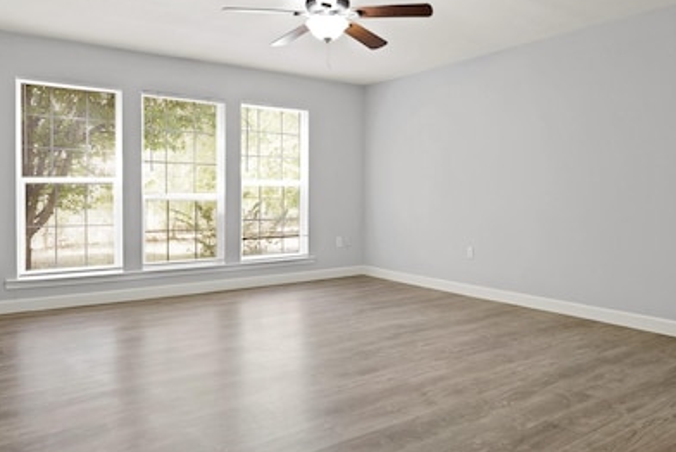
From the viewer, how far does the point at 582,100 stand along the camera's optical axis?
4.72 m

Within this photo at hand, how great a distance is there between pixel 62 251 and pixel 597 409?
459 cm

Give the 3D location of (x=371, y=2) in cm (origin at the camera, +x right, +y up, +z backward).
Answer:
(25, 167, -397)

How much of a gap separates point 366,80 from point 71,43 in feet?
10.9

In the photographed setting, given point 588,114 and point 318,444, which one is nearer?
point 318,444

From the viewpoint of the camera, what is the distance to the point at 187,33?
15.3 ft

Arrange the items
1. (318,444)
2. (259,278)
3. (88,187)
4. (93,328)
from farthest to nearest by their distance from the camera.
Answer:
(259,278)
(88,187)
(93,328)
(318,444)

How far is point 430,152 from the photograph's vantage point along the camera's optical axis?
6.16 metres

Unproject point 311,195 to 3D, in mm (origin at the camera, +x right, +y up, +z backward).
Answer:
(-334, 378, -6632)

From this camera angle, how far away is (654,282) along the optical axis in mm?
4306

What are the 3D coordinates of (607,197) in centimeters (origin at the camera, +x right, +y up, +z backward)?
(225, 24, -458)

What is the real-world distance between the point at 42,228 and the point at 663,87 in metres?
5.42

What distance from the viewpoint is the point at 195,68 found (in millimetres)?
5633

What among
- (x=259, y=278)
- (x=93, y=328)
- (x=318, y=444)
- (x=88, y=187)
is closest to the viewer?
(x=318, y=444)

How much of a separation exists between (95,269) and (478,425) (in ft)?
13.2

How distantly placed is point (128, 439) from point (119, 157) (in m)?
3.48

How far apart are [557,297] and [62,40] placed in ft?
16.7

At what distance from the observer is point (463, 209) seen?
5.80 meters

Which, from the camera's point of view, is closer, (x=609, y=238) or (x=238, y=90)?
(x=609, y=238)

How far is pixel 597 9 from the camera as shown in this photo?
4.15 meters

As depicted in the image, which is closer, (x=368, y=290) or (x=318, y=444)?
(x=318, y=444)

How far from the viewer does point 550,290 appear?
503cm

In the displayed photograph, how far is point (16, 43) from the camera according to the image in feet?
15.2
